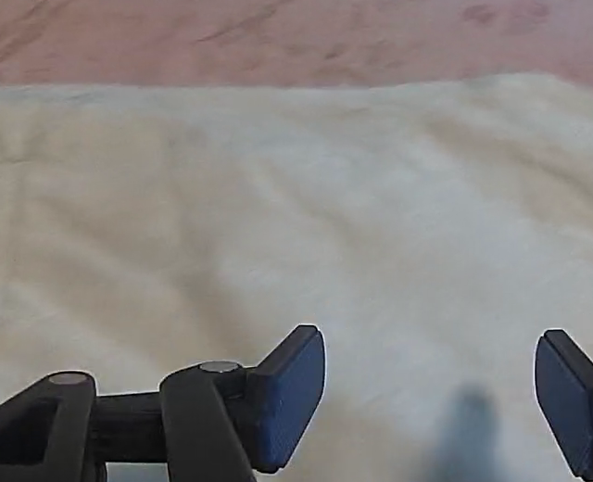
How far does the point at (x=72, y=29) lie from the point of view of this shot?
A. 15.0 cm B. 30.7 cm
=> B. 30.7 cm
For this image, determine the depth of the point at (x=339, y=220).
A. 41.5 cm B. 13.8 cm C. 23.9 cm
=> C. 23.9 cm
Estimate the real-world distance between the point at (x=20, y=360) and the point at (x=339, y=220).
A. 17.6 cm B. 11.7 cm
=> B. 11.7 cm
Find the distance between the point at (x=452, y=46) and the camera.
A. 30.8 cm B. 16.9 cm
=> A. 30.8 cm
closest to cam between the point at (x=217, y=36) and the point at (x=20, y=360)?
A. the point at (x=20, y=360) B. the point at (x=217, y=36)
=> A. the point at (x=20, y=360)
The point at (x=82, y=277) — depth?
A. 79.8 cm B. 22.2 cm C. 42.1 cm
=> B. 22.2 cm
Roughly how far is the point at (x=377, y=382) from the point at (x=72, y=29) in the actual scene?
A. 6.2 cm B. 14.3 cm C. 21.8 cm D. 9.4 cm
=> C. 21.8 cm
